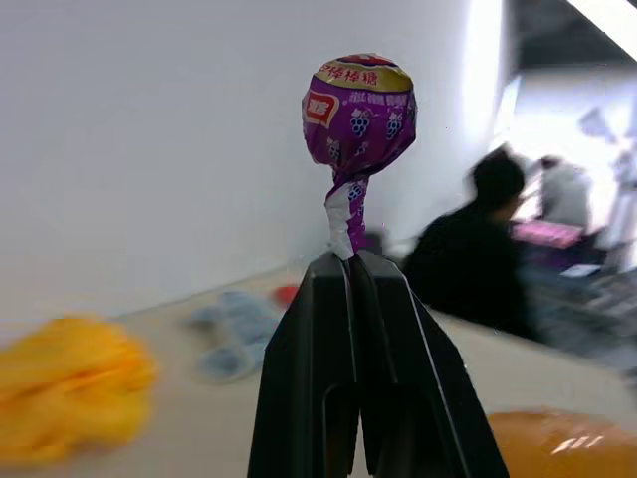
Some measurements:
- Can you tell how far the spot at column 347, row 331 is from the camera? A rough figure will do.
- ~6 cm
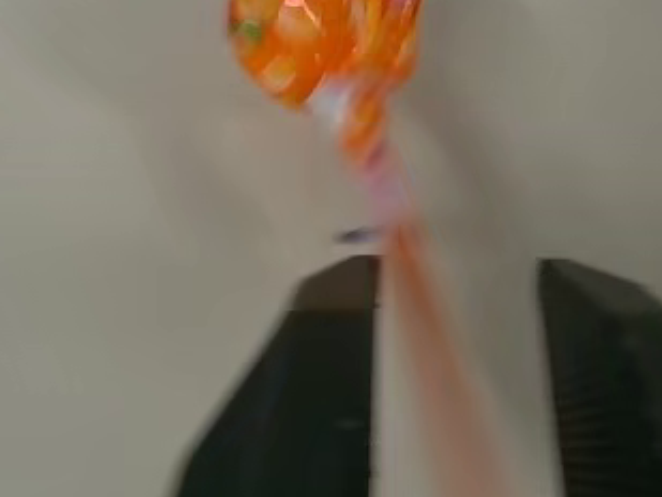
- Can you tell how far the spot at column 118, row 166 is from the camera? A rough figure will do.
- ~14 cm
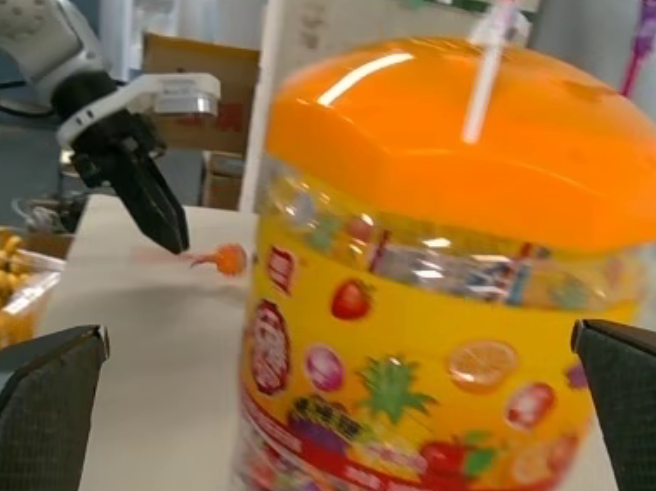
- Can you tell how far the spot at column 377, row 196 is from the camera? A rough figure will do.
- ~20 cm
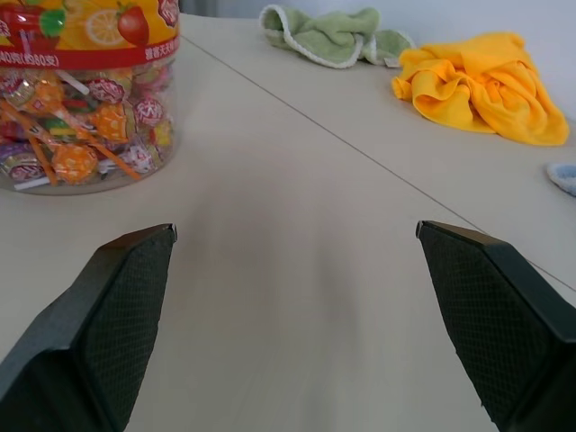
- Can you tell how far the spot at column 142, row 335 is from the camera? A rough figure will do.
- ~8 cm
